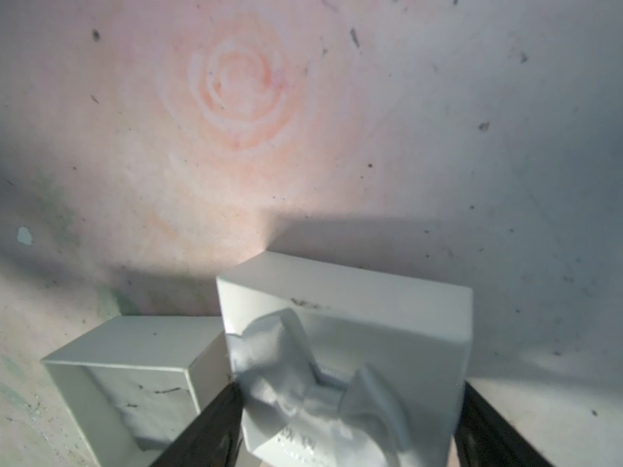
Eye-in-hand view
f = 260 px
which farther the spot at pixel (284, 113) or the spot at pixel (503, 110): The spot at pixel (284, 113).
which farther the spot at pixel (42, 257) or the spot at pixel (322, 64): The spot at pixel (42, 257).
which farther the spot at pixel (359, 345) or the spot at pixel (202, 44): The spot at pixel (202, 44).
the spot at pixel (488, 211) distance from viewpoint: 78mm.
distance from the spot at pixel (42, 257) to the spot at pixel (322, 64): 168mm.
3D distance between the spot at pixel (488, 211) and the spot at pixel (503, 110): 27mm.
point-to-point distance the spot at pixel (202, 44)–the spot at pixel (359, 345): 102mm.
